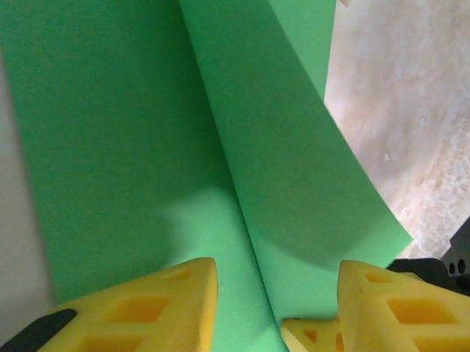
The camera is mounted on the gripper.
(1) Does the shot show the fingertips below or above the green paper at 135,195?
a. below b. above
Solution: a.
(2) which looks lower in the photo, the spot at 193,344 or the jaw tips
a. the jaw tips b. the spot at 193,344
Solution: b.
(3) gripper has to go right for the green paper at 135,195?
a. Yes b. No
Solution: b.
